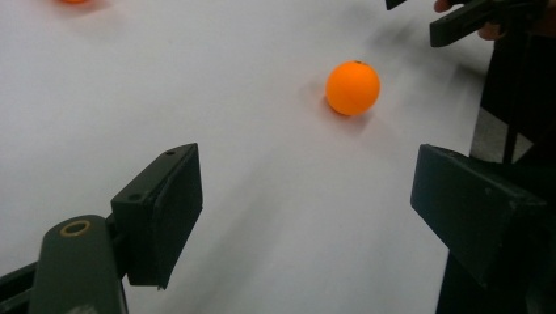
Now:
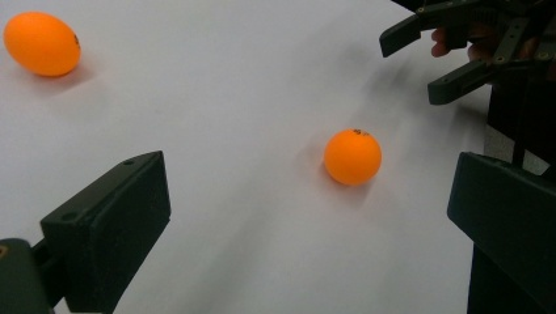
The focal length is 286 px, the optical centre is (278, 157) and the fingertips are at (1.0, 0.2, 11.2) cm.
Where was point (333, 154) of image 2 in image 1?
[335, 83]
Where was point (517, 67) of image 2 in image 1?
[517, 4]
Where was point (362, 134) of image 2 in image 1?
[362, 64]
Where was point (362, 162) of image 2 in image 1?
[362, 92]
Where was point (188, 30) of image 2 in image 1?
out of view
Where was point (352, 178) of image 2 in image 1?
[352, 108]
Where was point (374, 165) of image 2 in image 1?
[373, 94]
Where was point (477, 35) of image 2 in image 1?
out of view
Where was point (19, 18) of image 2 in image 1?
out of view
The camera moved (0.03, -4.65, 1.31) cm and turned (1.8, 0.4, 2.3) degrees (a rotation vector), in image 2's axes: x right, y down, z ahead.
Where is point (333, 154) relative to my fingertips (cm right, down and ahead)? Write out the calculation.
Match in image 1: (335, 83)
Lens distortion: small
Corrected for the turn = (335, 83) rotated by (-1.8, -0.4, -2.3) degrees = (330, 90)
Disparity in y = 90 - 154 = -64 px
Pixels from centre = 90 - 157 = -67 px
Depth = (focal length * move down - pixels from centre * move ahead) / disparity = (286 * (-4.65) - (-67) * 1.31) / (-64) = (-1329.9 - (-87.77)) / (-64) = -1242.13 / (-64) = 19.4 cm
Right of the camera = (x - centre x) * depth / focal length = (333 - 278) * 19.4 / 286 = 3.7 cm
Down from the camera = (y - centre y) * depth / focal length = (154 - 157) * 19.4 / 286 = -0.2 cm
From the fingertips = (right, down, depth) - fingertips = (3.7, -0.2, 19.4) - (1.0, 0.2, 11.2) = (2.7, -0.4, 8.2) cm
Would closing now pinch that exact spot? no
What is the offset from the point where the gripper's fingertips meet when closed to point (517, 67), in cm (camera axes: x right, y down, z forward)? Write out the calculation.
Match in image 1: (517, 4)
Lens distortion: small
Corrected for the turn = (517, 4) rotated by (-1.8, -0.4, -2.3) degrees = (504, 7)
Disparity in y = 7 - 67 = -60 px
Pixels from centre = 7 - 157 = -150 px
Depth = (focal length * move down - pixels from centre * move ahead) / disparity = (286 * (-4.65) - (-150) * 1.31) / (-60) = (-1329.9 - (-196.5)) / (-60) = -1133.4 / (-60) = 18.9 cm
Right of the camera ≈ 16.0 cm
Down from the camera ≈ -6.0 cm
From the fingertips = (right, down, depth) - fingertips = (16.0, -6.0, 18.9) - (1.0, 0.2, 11.2) = (15.0, -6.2, 7.7) cm
Would closing now pinch that exact spot? no
